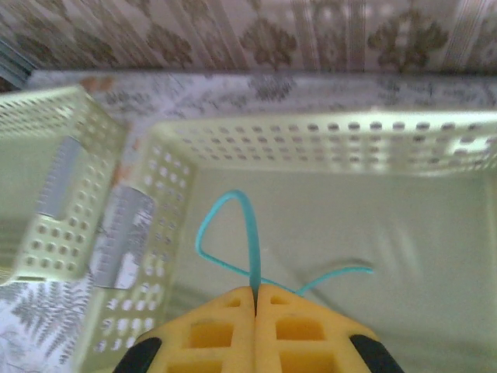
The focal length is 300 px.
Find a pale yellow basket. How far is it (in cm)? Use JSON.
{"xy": [60, 145], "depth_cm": 29.6}
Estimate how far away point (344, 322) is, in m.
0.067
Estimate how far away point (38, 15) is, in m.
0.422
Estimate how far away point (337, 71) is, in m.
0.349
